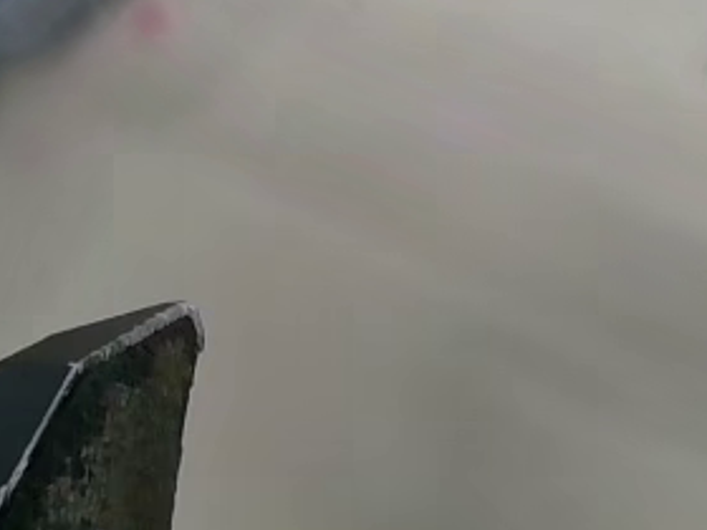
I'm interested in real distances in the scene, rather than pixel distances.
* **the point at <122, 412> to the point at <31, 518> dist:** 1.7 centimeters
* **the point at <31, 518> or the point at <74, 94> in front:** the point at <31, 518>
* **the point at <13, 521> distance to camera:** 6.3 centimeters
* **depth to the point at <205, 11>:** 22.5 centimeters
